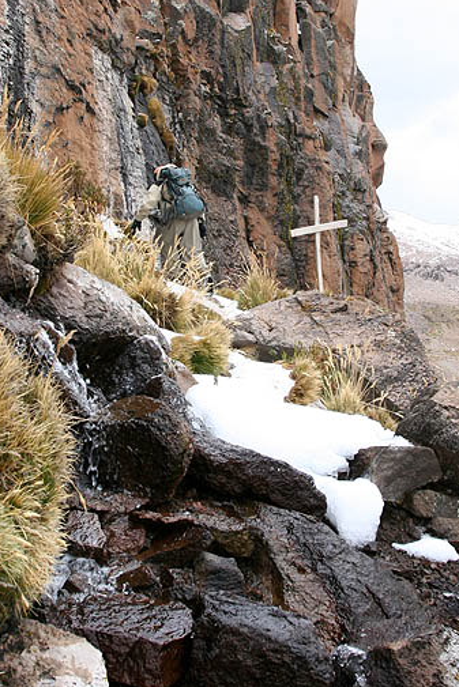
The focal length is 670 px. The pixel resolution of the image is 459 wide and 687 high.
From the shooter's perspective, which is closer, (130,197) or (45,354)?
(45,354)

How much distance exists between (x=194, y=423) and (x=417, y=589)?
65.8 inches

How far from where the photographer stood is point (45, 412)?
281cm

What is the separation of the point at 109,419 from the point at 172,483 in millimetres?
516

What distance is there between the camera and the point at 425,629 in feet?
10.7

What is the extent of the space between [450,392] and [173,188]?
5.96 metres

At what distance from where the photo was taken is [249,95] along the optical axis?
711 inches

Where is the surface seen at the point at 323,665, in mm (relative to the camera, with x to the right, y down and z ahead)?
(357, 1220, 2676)

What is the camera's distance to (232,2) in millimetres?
17908

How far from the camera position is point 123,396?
4.40 metres

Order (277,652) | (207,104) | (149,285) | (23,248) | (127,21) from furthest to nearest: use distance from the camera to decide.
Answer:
(207,104), (127,21), (149,285), (23,248), (277,652)

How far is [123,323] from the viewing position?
15.2ft

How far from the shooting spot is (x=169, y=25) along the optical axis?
15004 mm

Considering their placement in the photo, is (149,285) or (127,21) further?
(127,21)

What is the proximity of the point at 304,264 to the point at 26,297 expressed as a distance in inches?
627

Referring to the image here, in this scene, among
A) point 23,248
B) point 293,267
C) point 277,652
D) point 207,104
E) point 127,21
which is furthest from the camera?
point 293,267

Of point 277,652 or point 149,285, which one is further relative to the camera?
point 149,285

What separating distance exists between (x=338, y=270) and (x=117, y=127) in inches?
479

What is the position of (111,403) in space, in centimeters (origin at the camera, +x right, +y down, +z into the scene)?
(-74, 36, 421)

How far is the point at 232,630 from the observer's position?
8.93ft

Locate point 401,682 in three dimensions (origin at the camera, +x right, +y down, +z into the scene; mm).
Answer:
(668, 1310, 2742)

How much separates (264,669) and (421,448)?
2586 mm

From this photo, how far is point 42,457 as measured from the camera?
266cm
